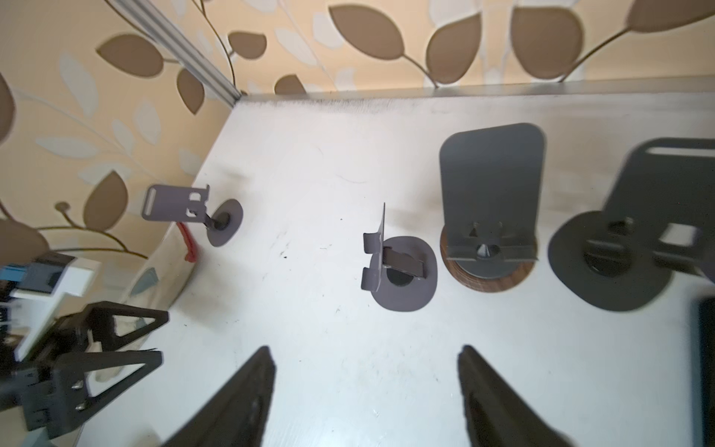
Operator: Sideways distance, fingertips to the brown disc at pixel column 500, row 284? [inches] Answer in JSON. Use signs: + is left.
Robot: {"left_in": -5.4}
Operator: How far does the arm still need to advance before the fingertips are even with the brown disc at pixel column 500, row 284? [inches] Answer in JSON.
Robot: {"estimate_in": 5.2}
